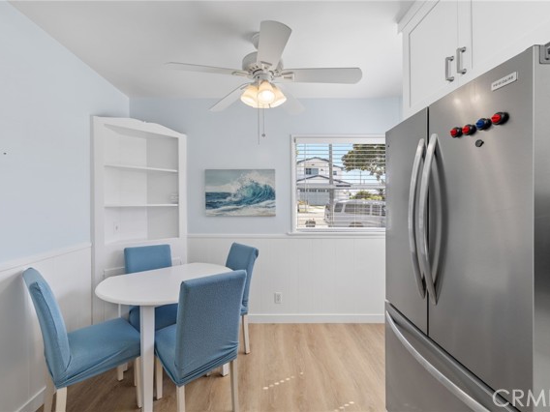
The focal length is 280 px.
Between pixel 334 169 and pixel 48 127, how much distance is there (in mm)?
2612

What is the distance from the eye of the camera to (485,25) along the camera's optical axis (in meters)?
1.09

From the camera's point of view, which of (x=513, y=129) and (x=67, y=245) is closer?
(x=513, y=129)

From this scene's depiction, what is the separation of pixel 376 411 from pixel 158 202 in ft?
8.94

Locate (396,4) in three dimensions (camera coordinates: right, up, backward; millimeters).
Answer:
(702, 1172, -1623)

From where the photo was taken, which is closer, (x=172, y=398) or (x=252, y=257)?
(x=172, y=398)

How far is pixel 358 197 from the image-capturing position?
3192 mm

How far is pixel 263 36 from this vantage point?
139 cm

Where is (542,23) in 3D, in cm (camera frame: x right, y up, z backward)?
(81, 55, -86)

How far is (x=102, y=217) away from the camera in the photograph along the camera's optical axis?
2.45 metres

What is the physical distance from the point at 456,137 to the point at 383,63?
1.77 metres

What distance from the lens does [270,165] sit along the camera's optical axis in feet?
10.2

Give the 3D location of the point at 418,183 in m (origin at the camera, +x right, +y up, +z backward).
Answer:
(0.56, 0.09, -1.10)

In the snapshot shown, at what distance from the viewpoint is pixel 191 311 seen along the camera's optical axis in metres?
1.41

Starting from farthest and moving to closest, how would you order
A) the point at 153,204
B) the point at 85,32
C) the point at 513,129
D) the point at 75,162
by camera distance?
the point at 153,204 → the point at 75,162 → the point at 85,32 → the point at 513,129

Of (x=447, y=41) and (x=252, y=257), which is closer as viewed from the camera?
(x=447, y=41)

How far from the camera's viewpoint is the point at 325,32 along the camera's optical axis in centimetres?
188

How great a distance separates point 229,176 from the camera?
10.1ft

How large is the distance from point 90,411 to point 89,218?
4.75 feet

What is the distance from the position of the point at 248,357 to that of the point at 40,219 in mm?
1904

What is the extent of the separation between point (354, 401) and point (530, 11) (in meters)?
2.21

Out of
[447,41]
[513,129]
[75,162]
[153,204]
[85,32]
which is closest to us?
[513,129]

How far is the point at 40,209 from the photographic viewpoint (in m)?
1.82
